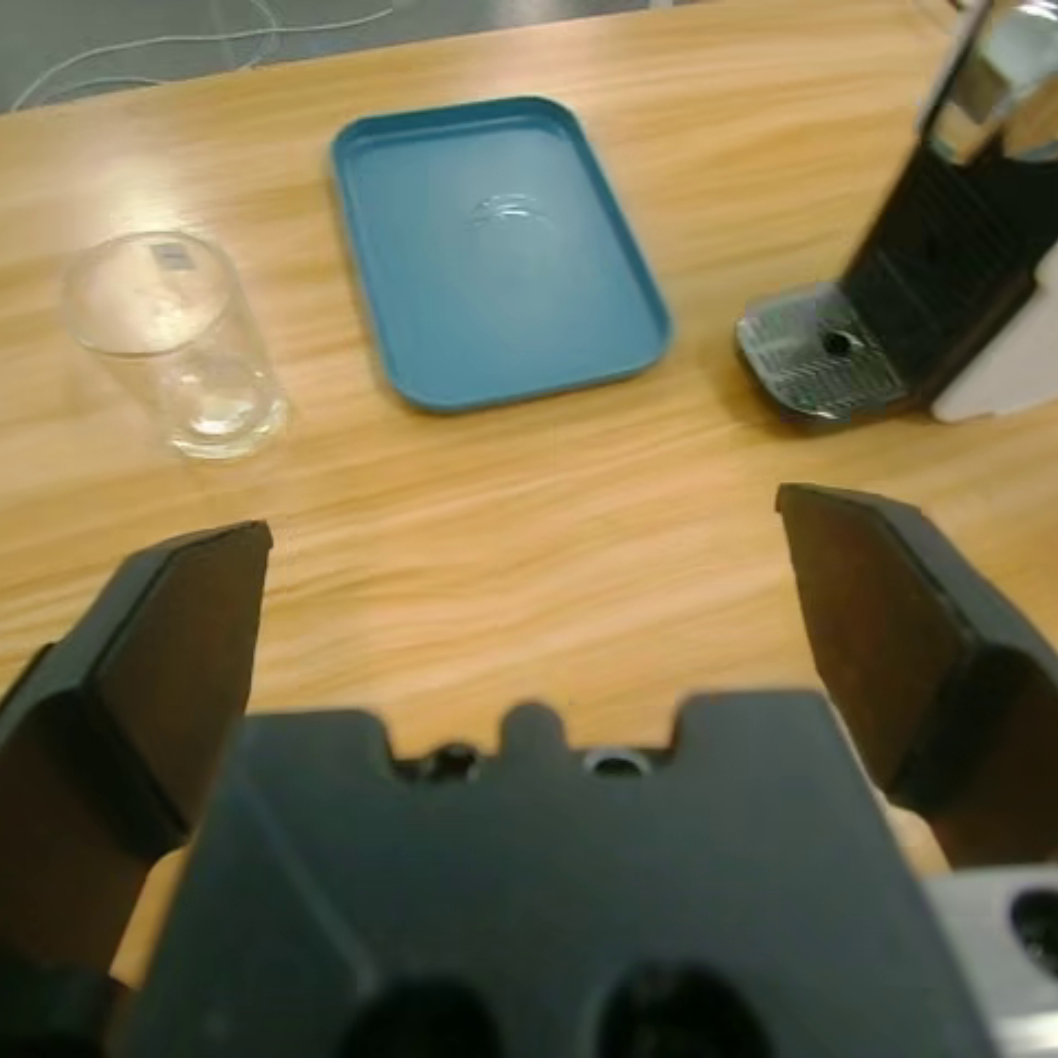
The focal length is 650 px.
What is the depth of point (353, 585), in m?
0.32
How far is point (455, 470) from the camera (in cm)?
34.7
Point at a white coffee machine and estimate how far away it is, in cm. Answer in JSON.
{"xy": [1023, 274], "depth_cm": 27.3}
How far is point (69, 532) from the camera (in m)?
0.33
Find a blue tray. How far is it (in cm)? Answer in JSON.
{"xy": [505, 276], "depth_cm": 39.7}
